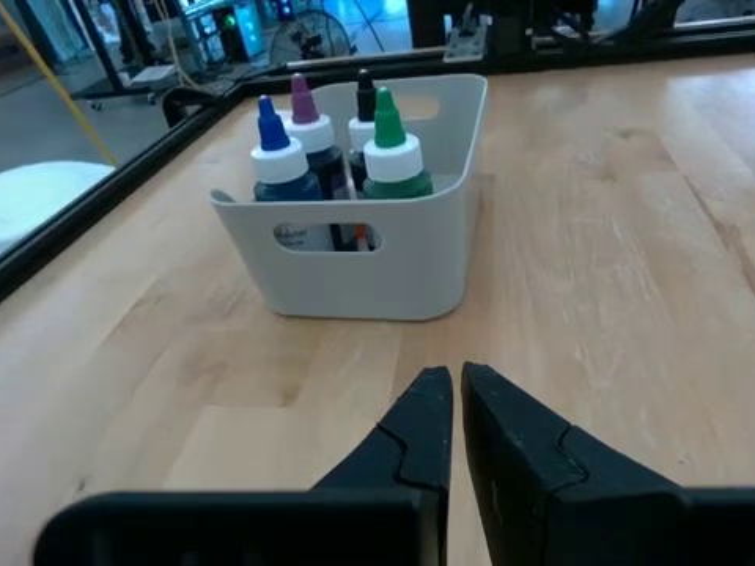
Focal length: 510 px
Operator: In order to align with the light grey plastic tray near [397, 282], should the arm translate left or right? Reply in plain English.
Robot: Aligning the TCP with the light grey plastic tray requires a shift to the left.
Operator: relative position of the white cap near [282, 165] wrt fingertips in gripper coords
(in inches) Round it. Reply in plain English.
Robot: The displacement from the fingertips to the white cap near [282, 165] in the end-effector frame is 3 in left, 1 in up and 6 in forward.
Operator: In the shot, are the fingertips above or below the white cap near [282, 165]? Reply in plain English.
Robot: The fingertips appear below the white cap near [282, 165] in the shot.
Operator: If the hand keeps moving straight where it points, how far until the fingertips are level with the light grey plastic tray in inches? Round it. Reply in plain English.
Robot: Along the gripper's pointing direction, the light grey plastic tray lies ahead of the fingertips by 6 in.
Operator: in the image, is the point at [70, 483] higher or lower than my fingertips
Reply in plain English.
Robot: In the image, the point at [70, 483] appears lower than the fingertips.
